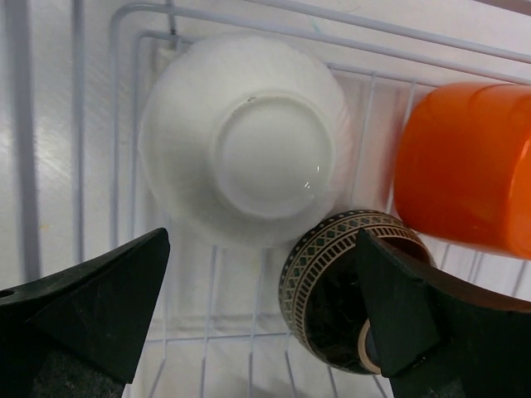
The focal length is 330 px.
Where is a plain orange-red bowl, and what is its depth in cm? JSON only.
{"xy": [463, 169], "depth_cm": 17.5}
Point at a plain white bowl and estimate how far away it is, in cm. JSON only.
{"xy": [246, 134], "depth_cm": 13.1}
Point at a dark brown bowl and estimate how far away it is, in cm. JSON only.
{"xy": [319, 293], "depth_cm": 19.0}
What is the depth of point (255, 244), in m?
0.16
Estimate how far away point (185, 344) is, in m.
0.25
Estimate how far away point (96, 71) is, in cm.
18.3
